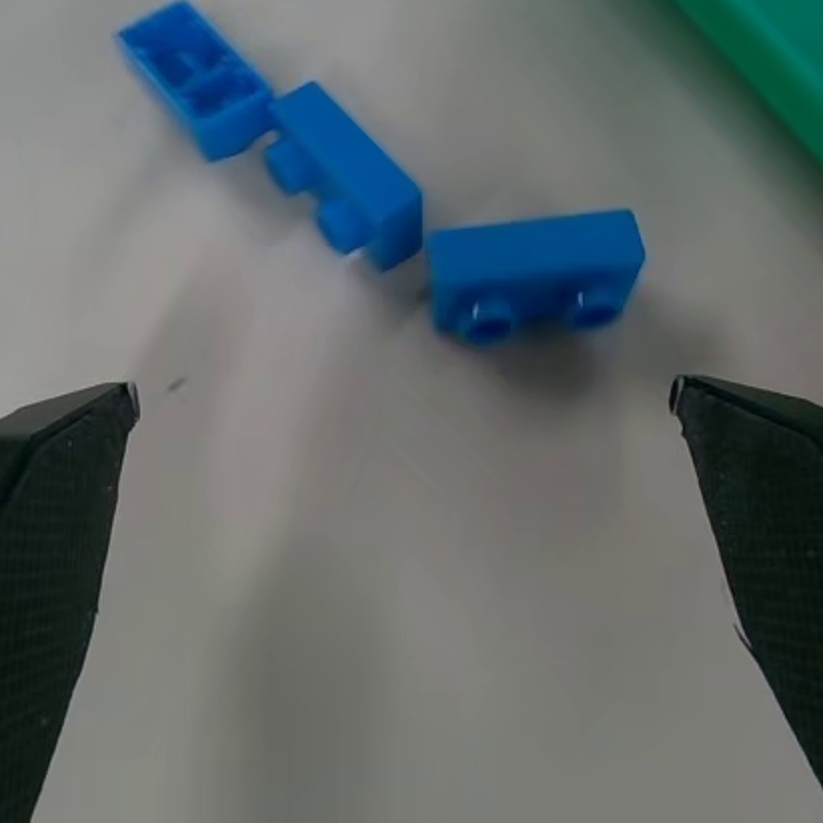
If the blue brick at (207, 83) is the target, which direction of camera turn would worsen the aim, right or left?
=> right
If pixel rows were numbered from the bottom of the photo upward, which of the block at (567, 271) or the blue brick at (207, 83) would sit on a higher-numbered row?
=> the blue brick
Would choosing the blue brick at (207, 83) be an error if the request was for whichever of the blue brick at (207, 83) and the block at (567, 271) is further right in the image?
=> yes
